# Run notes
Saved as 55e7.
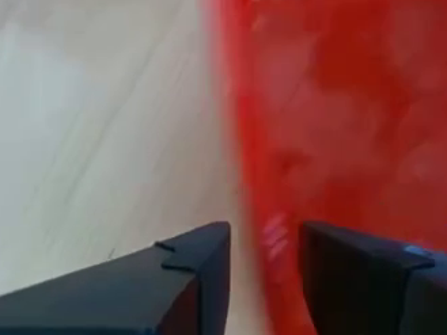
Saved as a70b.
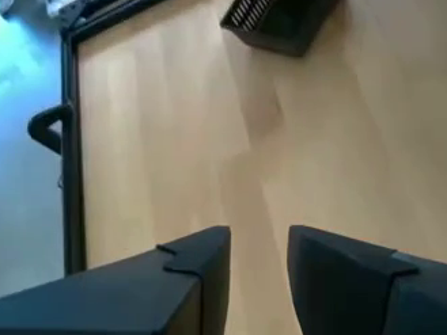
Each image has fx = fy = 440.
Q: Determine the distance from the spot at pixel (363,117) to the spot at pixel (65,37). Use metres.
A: Roughly 0.552 meters.
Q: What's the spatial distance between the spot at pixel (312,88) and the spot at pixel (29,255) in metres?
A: Roughly 1.601 meters.
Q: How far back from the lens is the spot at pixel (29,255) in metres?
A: Roughly 1.785 meters.
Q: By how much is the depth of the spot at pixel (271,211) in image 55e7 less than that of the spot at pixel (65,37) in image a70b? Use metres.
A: 0.634 meters.
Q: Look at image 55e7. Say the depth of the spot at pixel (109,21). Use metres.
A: Roughly 0.147 meters.
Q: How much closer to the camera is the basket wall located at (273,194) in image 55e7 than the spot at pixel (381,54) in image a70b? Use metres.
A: 0.377 meters.
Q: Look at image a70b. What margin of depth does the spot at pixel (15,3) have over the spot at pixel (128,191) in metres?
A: Roughly 2.201 meters.
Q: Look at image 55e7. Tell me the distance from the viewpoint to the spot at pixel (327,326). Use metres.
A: Roughly 0.080 meters.
